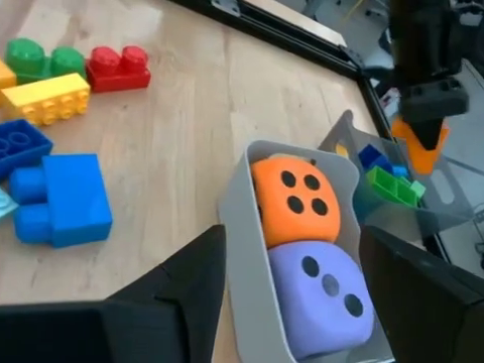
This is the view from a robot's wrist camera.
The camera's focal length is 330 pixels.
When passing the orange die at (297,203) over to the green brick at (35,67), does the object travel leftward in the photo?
yes
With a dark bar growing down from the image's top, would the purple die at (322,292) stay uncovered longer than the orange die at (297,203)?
yes
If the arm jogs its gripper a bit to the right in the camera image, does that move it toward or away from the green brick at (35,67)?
away from
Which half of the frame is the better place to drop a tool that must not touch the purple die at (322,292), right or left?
left
